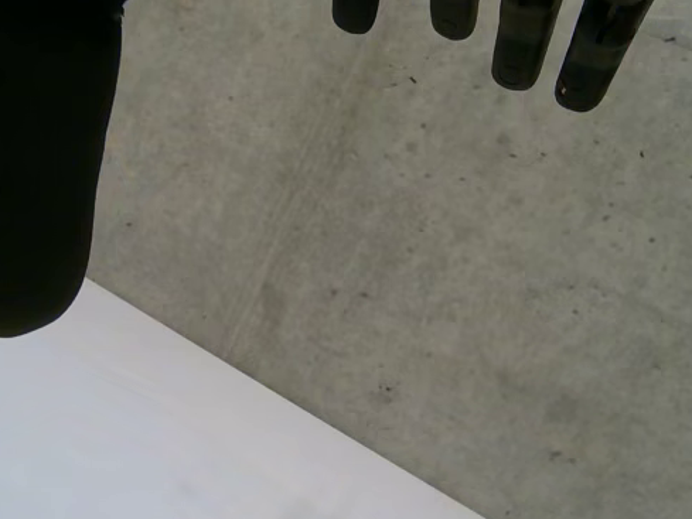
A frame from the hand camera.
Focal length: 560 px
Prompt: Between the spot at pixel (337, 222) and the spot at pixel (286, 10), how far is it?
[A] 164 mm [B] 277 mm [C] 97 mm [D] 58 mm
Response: [B]

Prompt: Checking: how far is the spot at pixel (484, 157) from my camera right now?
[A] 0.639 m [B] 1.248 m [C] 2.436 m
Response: [A]

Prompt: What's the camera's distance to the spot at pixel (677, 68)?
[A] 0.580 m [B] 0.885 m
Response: [A]

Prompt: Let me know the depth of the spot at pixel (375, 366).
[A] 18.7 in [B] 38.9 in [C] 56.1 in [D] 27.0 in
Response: [D]

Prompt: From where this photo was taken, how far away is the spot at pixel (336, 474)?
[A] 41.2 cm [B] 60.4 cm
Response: [B]

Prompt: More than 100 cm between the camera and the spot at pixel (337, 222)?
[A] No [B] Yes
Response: [A]

